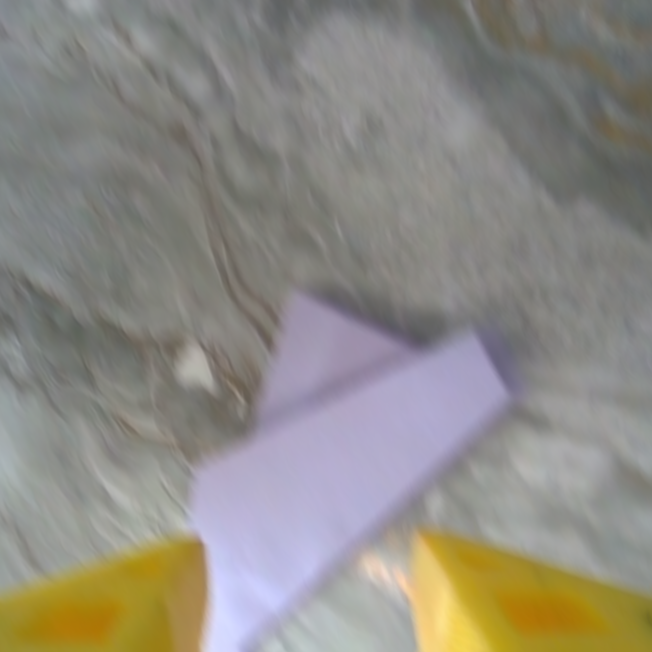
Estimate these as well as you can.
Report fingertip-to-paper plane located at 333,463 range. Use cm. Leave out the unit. 8.4
